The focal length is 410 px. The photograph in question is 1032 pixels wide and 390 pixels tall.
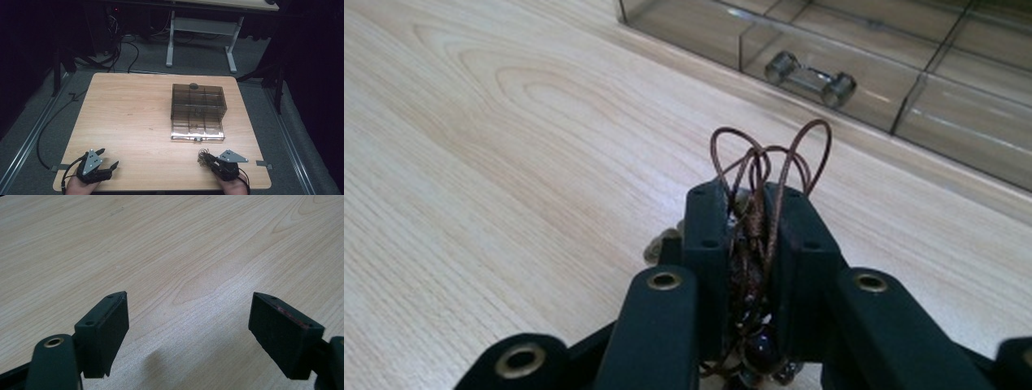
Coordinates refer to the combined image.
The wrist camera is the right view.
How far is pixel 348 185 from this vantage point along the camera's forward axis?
0.544 ft

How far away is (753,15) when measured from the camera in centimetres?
16.2

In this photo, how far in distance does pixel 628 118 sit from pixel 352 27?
0.614 ft

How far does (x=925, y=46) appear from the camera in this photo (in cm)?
18.7

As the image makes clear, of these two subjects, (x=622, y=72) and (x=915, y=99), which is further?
(x=622, y=72)

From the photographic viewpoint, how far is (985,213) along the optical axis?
0.13 metres

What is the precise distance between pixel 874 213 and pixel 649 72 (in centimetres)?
11.7

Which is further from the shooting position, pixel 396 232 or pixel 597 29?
pixel 597 29

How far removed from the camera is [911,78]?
0.14 meters

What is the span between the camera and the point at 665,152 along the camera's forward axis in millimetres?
161

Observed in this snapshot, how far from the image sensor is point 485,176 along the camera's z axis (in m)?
0.16

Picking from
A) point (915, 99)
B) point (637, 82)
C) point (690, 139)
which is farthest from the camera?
point (637, 82)

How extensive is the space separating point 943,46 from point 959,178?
81mm

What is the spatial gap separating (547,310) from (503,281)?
1.9 centimetres

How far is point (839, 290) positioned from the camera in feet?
0.22

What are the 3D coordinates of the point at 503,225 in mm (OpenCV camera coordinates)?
(-64, 11, 146)

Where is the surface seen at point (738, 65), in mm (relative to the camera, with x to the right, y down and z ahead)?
(23, -58, 185)

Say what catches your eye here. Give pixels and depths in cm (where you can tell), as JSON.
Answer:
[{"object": "small bar handle", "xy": [810, 79], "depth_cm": 15.7}, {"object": "brown cord bracelet", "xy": [762, 169]}]
